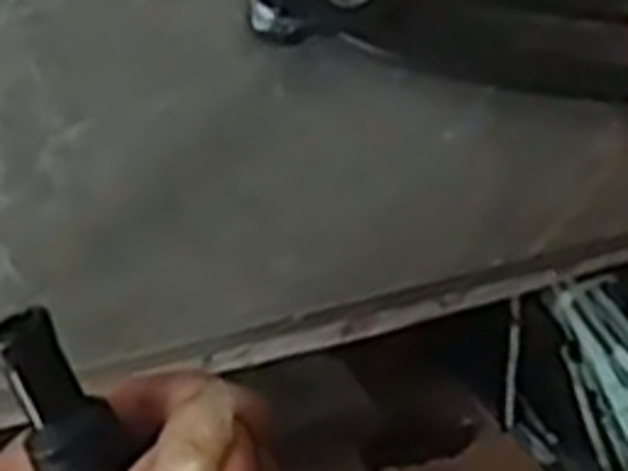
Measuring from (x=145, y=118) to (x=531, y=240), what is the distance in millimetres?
100

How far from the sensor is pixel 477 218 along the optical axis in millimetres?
385

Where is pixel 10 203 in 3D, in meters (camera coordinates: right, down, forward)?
(-0.074, -0.008, 0.368)

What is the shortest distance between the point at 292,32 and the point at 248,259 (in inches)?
2.43

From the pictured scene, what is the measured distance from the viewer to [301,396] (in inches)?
45.67

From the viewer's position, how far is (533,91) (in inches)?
15.74

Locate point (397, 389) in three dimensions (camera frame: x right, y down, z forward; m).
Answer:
(0.064, 0.121, 1.231)

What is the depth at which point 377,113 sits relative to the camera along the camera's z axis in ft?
1.29

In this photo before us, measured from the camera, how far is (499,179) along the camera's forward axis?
0.39 meters

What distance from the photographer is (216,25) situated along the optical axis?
1.309 ft

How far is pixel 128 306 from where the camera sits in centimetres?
36.2

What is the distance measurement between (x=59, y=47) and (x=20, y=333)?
133mm

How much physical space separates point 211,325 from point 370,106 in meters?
0.07

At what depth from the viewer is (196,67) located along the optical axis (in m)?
0.39

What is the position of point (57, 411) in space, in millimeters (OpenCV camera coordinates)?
(-48, 33, 282)

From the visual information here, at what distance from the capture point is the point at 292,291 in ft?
1.20
